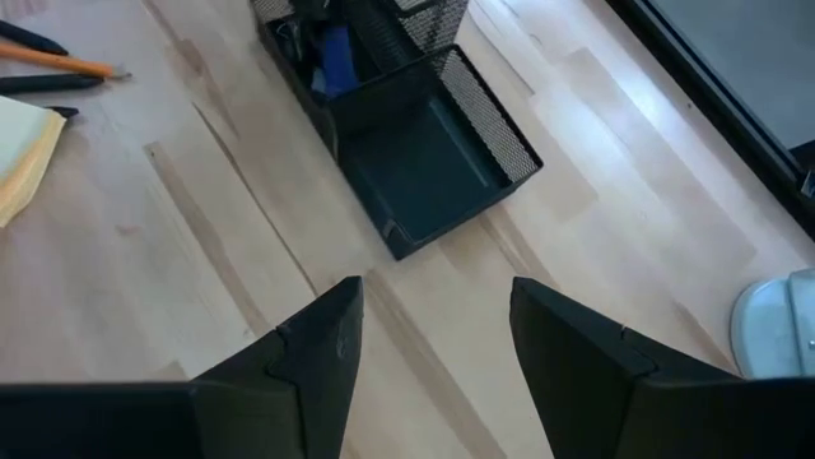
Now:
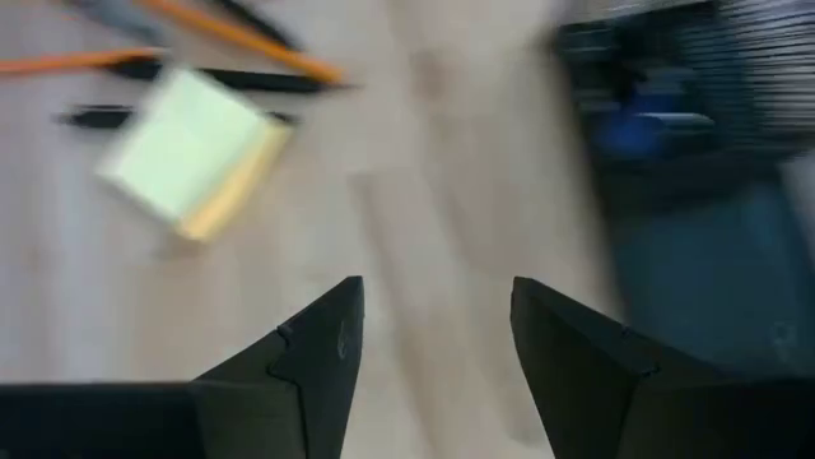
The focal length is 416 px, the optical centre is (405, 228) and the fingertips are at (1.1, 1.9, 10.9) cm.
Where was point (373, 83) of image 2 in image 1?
[136, 72]
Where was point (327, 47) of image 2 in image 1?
[85, 48]
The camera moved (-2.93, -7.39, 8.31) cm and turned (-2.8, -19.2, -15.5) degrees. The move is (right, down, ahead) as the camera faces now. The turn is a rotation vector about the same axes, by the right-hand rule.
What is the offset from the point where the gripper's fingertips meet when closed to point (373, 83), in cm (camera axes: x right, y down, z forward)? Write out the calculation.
In image 1: (136, 72)
Lens distortion: small
Without the rotation = (136, 72) rotated by (2.8, 19.2, 15.5) degrees = (345, 27)
Shift in y = 27 - 83 = -56 px
Pixels from centre = 27 - 228 = -201 px
Depth = (focal length · move down - pixels from centre · move ahead) / shift = (416 · (-7.39) - (-201) · 8.31) / (-56) = (-3074.24 - (-1670.31)) / (-56) = -1403.93 / (-56) = 25.1 cm
Right of the camera = (x - centre x) · depth / focal length = (373 - 405) · 25.1 / 416 = -1.9 cm
Down from the camera = (y - centre y) · depth / focal length = (83 - 228) · 25.1 / 416 = -8.7 cm
From the fingertips = (right, down, depth) - fingertips = (-1.9, -8.7, 25.1) - (1.1, 1.9, 10.9) = (-3.0, -10.6, 14.2) cm
Would the fingertips close on that exact spot? no
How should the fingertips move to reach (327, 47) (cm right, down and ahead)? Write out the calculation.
In image 1: (85, 48)
Lens distortion: small
Without the rotation = (85, 48) rotated by (2.8, 19.2, 15.5) degrees = (312, 1)
Shift in y = 1 - 47 = -46 px
Pixels from centre = 1 - 228 = -227 px
Depth = (focal length · move down - pixels from centre · move ahead) / shift = (416 · (-7.39) - (-227) · 8.31) / (-46) = (-3074.24 - (-1886.37)) / (-46) = -1187.87 / (-46) = 25.8 cm
Right of the camera = (x - centre x) · depth / focal length = (327 - 405) · 25.8 / 416 = -4.8 cm
Down from the camera = (y - centre y) · depth / focal length = (47 - 228) · 25.8 / 416 = -11.2 cm
From the fingertips = (right, down, depth) - fingertips = (-4.8, -11.2, 25.8) - (1.1, 1.9, 10.9) = (-5.9, -13.1, 14.9) cm
Would the fingertips close on that exact spot? no
